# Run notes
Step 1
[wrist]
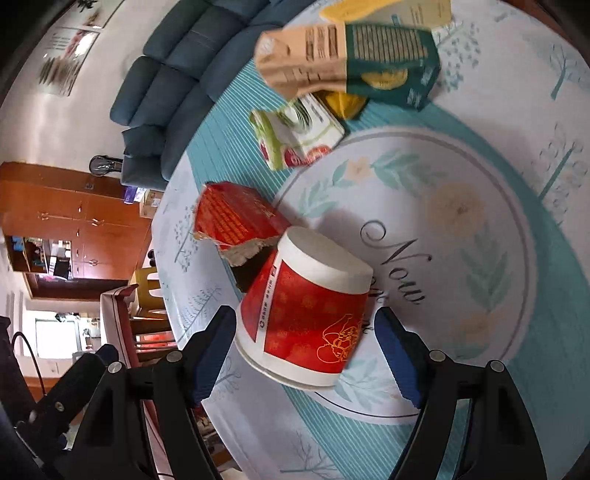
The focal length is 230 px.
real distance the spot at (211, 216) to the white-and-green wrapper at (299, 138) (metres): 0.093
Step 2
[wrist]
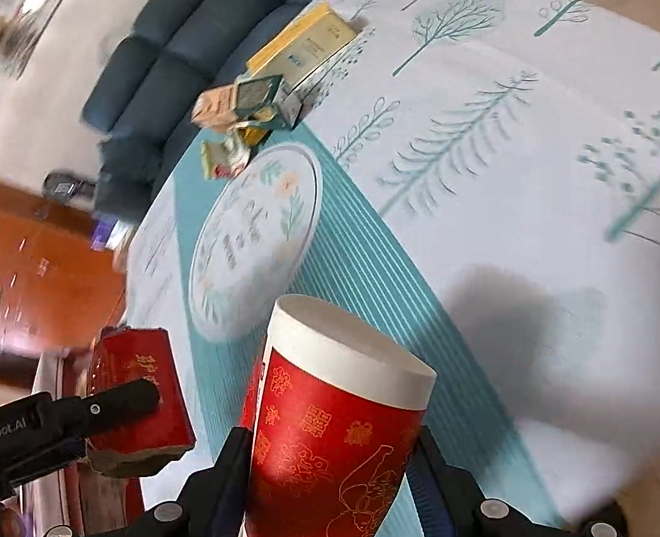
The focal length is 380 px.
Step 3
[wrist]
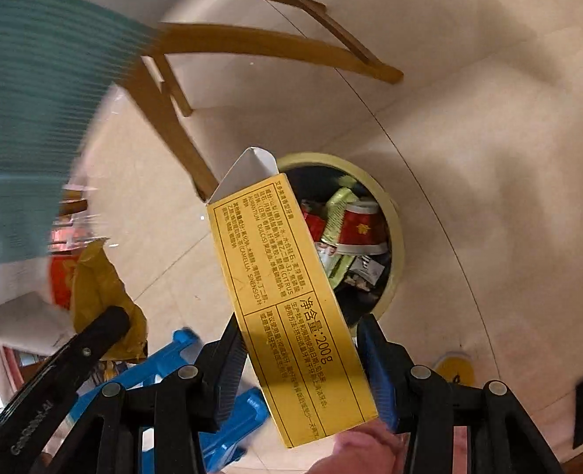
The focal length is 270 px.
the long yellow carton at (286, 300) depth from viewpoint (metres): 0.109
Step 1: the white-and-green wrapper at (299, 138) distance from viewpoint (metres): 0.169
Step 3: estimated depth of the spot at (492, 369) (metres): 0.384
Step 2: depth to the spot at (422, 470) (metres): 0.089
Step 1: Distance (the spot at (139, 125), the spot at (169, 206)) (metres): 1.674
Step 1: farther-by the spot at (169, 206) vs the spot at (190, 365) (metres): 0.260
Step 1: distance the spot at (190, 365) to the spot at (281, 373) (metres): 0.063
